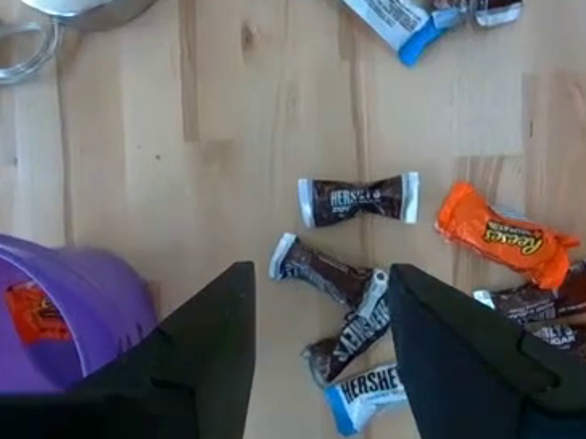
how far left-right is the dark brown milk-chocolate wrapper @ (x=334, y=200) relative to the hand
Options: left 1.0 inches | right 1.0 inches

right 1.0 inches

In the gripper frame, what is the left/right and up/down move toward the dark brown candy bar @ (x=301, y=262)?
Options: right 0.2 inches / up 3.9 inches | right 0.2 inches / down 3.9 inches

right 0.2 inches / down 3.9 inches

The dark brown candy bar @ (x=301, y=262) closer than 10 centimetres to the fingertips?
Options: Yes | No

No

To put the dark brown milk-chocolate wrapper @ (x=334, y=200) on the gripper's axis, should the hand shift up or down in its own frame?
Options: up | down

down

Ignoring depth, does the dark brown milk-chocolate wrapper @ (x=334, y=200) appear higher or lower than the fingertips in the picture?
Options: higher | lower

higher

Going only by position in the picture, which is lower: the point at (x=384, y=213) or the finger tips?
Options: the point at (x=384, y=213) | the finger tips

the finger tips

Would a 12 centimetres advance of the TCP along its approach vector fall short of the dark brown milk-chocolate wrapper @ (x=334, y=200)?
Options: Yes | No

Yes

